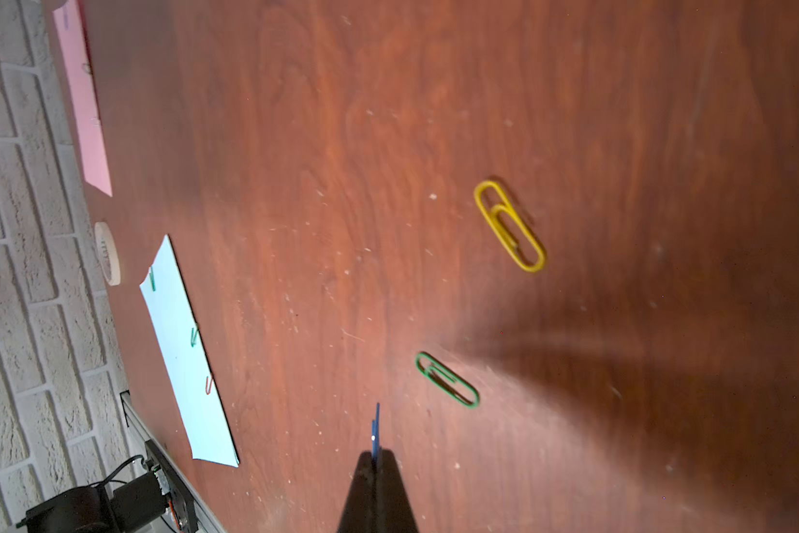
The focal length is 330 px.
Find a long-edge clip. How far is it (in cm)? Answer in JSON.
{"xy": [502, 206], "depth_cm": 9.6}
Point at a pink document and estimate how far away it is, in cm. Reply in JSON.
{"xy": [96, 170], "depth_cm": 45.4}
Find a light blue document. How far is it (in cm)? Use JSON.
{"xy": [164, 289], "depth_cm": 34.0}
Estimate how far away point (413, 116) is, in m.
0.111
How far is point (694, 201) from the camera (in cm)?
7.0
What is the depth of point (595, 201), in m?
0.082
